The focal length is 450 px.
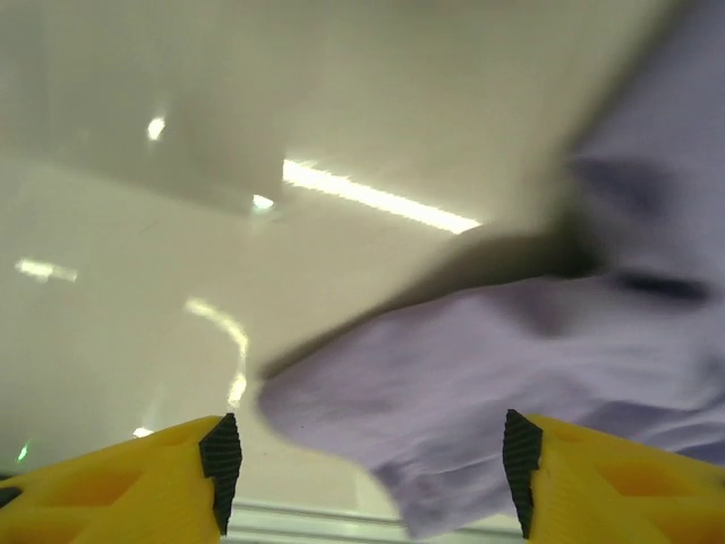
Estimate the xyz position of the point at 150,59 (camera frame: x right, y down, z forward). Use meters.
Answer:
(-0.044, -0.044, 0.091)

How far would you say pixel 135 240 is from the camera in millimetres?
120

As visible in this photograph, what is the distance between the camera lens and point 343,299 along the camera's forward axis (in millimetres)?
137

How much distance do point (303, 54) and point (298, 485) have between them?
197 mm

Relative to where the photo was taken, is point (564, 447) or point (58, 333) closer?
point (564, 447)

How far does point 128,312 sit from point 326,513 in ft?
0.546

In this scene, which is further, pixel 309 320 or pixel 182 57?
pixel 309 320

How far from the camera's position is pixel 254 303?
13.7 cm

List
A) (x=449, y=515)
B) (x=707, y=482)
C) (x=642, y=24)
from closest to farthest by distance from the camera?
(x=707, y=482) → (x=642, y=24) → (x=449, y=515)

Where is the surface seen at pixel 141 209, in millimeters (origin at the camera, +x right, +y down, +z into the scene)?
(-57, -16, 114)

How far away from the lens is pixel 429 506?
0.217m

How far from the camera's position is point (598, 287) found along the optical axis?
13.1 centimetres

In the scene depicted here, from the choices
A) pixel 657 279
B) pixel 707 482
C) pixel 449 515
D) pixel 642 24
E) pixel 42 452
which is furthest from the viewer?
pixel 449 515

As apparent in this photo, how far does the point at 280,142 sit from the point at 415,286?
58 millimetres

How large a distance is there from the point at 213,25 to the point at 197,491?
87mm

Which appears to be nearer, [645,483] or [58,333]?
[645,483]

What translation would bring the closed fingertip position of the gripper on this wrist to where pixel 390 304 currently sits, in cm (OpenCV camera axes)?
(0.7, -2.5, 4.6)

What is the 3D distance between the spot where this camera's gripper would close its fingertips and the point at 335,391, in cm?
6.7

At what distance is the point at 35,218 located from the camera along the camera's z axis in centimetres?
11.5

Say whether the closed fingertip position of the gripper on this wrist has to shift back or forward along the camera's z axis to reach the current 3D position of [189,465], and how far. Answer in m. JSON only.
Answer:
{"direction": "back", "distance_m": 0.022}

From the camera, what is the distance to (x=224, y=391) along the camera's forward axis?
16.6cm

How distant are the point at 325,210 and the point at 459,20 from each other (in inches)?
2.07

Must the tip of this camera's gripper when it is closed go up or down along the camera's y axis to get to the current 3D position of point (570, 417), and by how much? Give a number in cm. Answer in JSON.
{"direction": "down", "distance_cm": 2.3}

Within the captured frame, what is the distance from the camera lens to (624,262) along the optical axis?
127mm

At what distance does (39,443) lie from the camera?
0.603 ft

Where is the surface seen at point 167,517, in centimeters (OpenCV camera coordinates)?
(-2.8, 3.6, 6.4)

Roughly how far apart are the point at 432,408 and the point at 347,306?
65 millimetres
